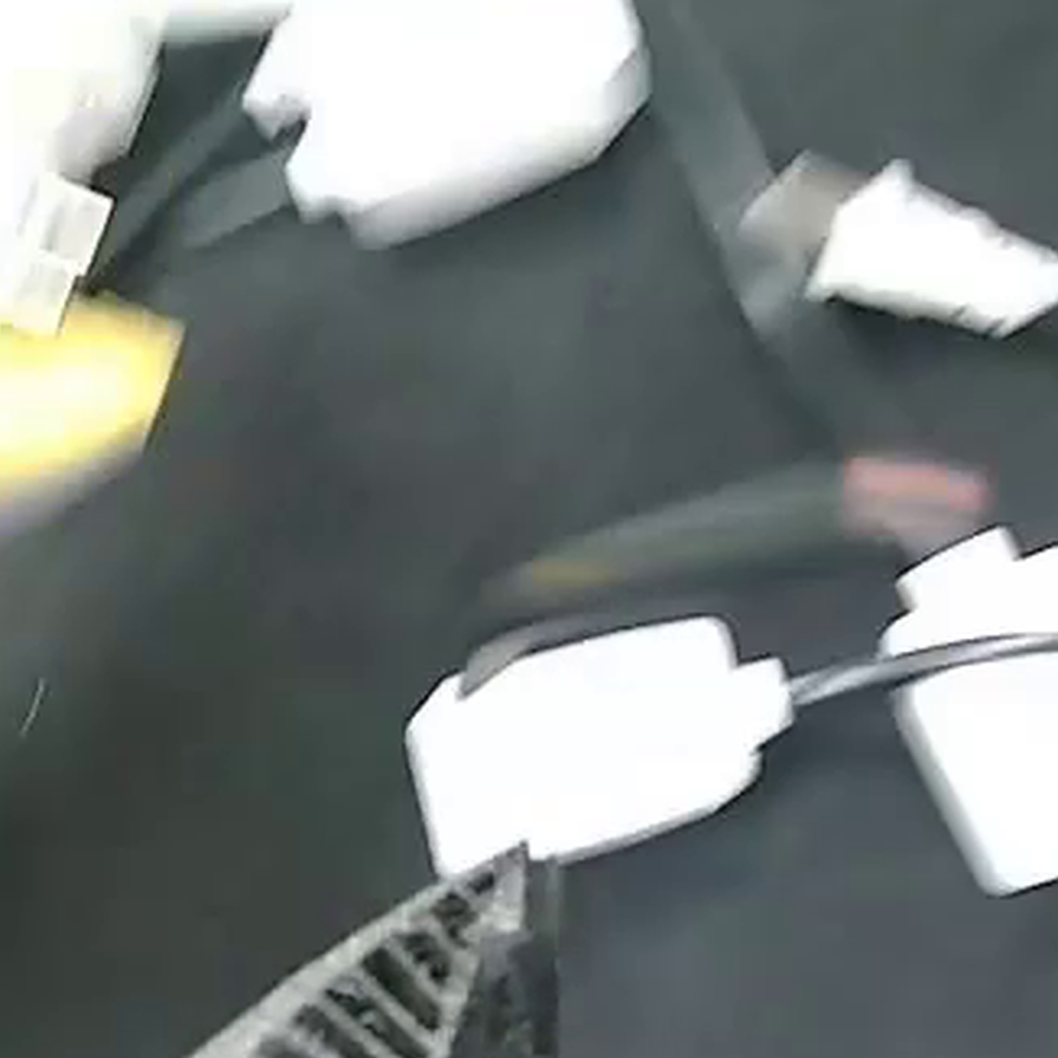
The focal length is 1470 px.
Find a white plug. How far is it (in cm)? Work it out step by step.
Location: (618, 738)
Edges: (416, 790), (787, 697)
Apparent span = √((787 − 416)² + (790 − 697)²) = 382 px
Physical span ≈ 6.4 cm
Depth = focal length × physical span ÷ apparent span = 1470 × 6.4 ÷ 382 = 24.6 cm
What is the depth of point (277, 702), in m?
0.251
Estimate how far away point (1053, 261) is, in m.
0.257
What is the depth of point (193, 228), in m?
0.263
